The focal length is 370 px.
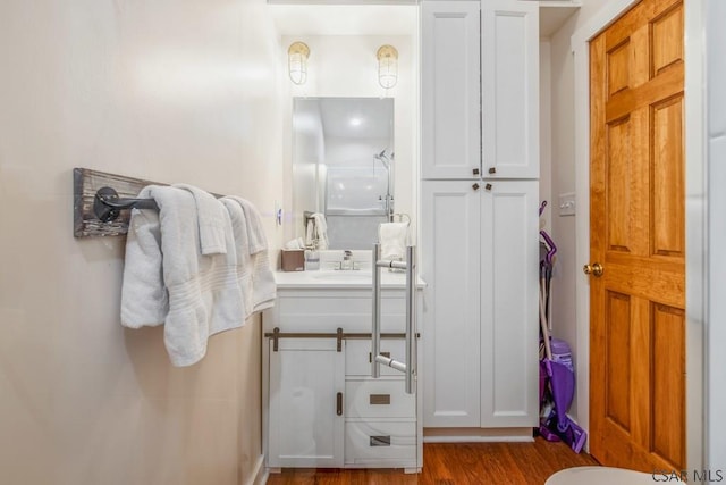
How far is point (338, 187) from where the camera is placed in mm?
2285

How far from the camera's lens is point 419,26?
1907 millimetres

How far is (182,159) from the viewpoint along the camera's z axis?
942 mm

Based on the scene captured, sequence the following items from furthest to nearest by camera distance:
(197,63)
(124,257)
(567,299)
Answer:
(567,299)
(197,63)
(124,257)

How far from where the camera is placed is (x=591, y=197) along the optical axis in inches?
70.4

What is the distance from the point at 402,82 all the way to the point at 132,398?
213 cm

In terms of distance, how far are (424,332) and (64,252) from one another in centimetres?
158

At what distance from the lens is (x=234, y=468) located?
130 centimetres

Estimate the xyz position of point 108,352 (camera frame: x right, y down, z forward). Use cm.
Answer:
(-46, 20, 66)

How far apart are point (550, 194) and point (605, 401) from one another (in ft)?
3.70

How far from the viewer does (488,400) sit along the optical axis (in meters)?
1.87

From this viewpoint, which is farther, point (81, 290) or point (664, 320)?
point (664, 320)

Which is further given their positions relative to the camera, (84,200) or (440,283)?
(440,283)

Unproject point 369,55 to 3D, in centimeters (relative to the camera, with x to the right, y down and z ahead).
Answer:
(4, -116, 227)

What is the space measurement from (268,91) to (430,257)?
3.82ft

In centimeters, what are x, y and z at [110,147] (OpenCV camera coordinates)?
(-46, -17, 66)

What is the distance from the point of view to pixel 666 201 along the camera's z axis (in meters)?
1.35

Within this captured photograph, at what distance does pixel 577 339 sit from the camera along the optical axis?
191 cm

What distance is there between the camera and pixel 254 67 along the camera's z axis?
1578 mm

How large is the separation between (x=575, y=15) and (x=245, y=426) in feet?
8.41

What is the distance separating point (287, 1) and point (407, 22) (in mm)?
681

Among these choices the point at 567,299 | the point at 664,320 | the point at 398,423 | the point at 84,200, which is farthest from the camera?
the point at 567,299

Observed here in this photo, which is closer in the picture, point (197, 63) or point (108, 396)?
point (108, 396)
